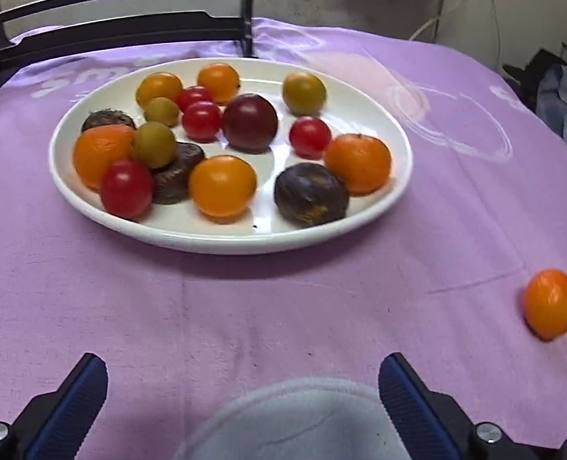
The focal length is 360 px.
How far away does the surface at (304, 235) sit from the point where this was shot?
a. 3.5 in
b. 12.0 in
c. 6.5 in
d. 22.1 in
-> c.
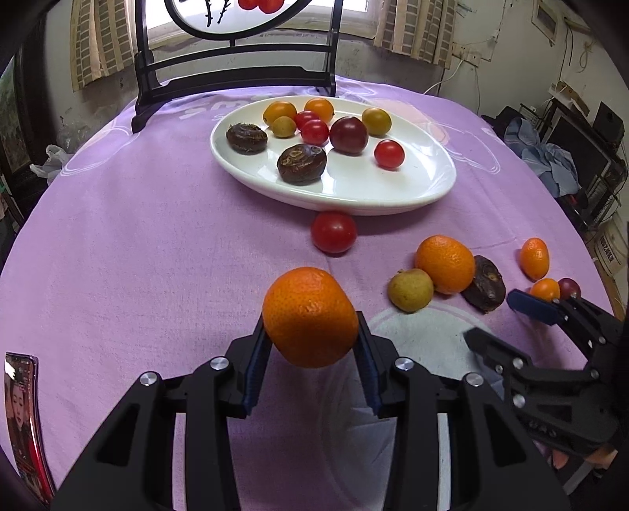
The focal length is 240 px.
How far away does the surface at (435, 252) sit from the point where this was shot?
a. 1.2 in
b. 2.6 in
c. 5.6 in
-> c.
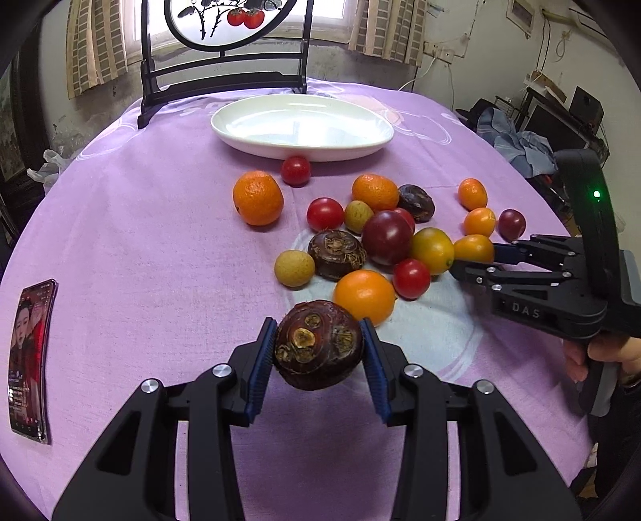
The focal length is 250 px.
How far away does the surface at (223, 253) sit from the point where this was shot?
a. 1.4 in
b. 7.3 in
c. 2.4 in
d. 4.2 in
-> b.
